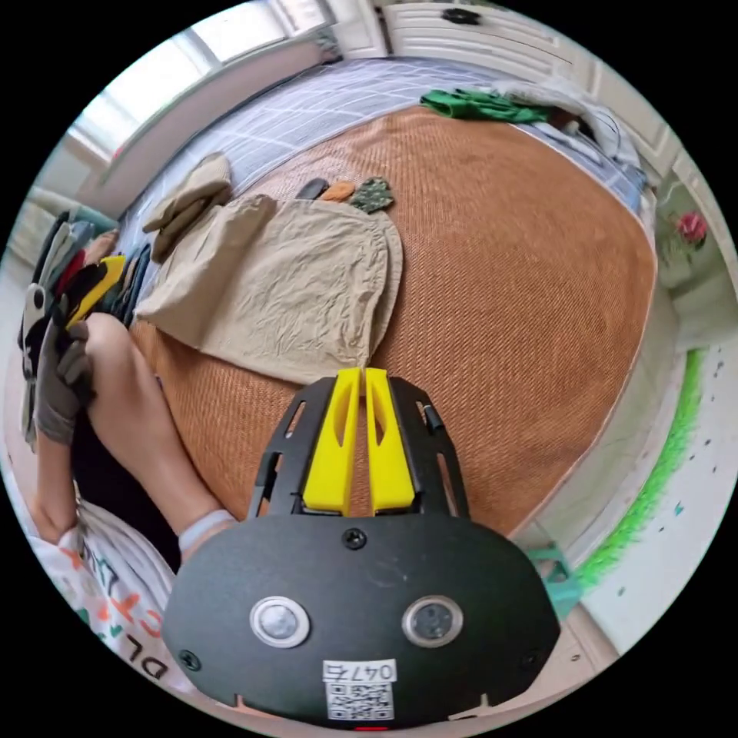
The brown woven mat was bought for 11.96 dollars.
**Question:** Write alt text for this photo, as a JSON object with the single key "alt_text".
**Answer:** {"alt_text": "Fisheye view over a black gripper with yellow fingertips, facing a beige garment spread on a brown mat, with a person sitting at the left."}

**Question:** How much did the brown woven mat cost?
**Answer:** The brown woven mat cost 11.96 dollars.

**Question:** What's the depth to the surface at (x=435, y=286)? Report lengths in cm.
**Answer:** 21.4

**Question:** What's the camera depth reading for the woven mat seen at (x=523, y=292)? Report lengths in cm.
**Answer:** 19.6

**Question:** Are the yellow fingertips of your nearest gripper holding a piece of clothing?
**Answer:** No, they're empty.

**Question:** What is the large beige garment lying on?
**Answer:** The brown woven mat.

